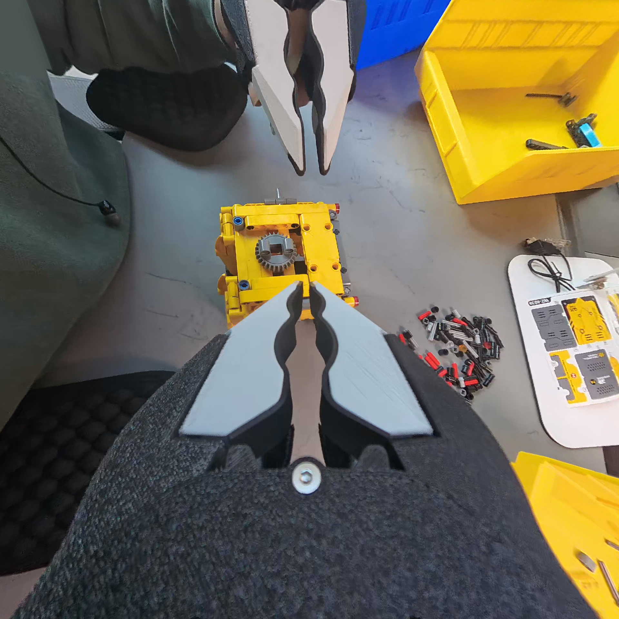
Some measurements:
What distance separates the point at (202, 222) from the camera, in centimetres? 29.0
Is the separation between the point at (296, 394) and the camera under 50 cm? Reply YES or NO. YES
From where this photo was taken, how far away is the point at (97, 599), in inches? 1.5
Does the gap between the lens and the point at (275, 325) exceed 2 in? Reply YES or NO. YES
